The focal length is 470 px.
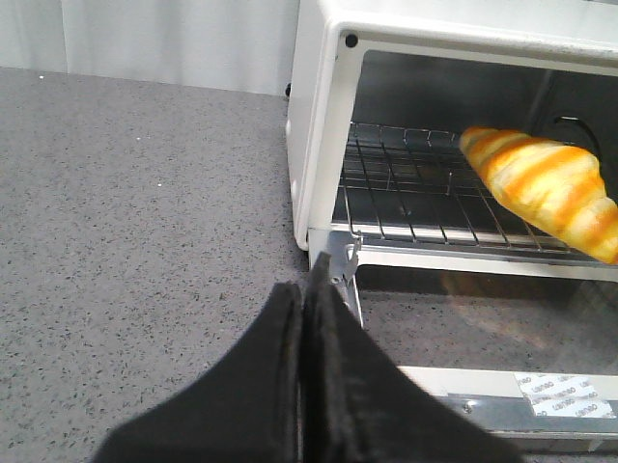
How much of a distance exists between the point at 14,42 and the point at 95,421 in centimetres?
58.7

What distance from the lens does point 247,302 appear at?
35.9 cm

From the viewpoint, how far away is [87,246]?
0.389m

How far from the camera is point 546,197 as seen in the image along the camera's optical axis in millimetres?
338

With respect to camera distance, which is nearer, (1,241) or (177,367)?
(177,367)

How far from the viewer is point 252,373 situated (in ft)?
0.246

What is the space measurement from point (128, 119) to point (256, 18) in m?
0.225

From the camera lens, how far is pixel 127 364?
0.303m

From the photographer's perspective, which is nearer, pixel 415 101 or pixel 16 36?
pixel 415 101

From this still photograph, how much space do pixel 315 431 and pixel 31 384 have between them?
0.888 ft

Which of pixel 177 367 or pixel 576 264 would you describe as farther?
pixel 576 264

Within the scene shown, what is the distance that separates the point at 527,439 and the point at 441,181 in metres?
0.276

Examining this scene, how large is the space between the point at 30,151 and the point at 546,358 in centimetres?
51.5

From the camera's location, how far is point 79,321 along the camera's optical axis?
0.325 meters

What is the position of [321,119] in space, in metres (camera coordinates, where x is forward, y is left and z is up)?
(0.328, -0.008, 0.063)

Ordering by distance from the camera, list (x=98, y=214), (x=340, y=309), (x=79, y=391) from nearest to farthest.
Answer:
(x=340, y=309), (x=79, y=391), (x=98, y=214)

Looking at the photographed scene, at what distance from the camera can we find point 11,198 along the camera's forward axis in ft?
1.404

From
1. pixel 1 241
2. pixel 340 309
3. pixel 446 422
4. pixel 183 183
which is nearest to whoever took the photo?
pixel 446 422

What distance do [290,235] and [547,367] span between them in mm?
229

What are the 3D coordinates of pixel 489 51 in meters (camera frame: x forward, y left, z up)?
(0.297, -0.111, 0.099)

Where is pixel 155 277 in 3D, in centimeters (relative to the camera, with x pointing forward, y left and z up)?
(36.9, 12.0, -5.2)

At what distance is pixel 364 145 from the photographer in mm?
523

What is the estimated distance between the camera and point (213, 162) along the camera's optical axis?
0.528 meters
